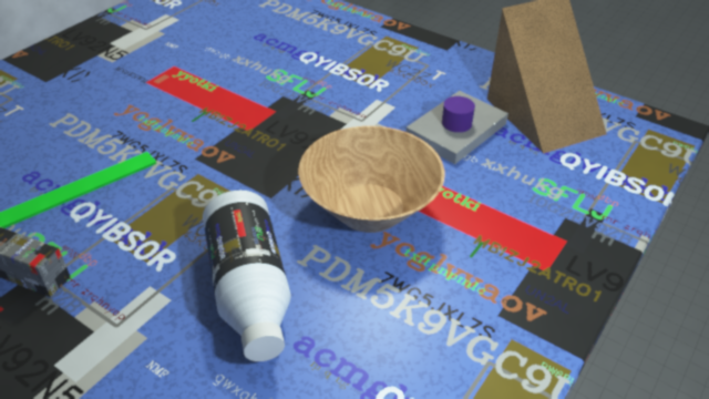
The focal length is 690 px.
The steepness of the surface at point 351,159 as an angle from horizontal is 55 degrees.
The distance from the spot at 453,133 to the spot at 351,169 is 12.6 centimeters.
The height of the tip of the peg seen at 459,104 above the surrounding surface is 2.4 centimeters.
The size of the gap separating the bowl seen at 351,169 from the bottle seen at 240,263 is 3.6 centimeters.
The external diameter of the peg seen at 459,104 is 3.3 centimeters.
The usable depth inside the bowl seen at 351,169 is 4.6 centimeters.
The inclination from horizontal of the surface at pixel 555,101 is 46 degrees.
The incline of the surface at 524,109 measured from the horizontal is 89 degrees.
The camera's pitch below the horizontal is 42 degrees.
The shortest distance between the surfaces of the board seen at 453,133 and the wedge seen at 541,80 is 0.6 centimeters.
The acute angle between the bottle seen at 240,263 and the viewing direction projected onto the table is 16 degrees.
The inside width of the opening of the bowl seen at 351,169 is 12.6 centimeters.
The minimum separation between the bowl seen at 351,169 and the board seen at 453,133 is 5.9 centimeters.
